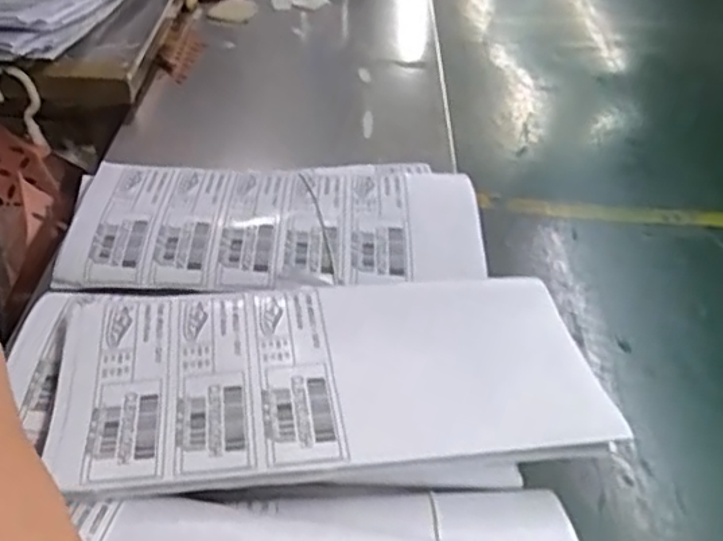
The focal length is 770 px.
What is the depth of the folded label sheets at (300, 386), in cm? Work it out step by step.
Edge pixels: (41, 455), (627, 422)
Real span ≈ 29.0 cm
Span in the image = √((627 − 41)² + (455 − 422)²) = 587 px
Distance = focal length × real span ÷ span in the image = 770 × 29.0 ÷ 587 = 38.0 cm
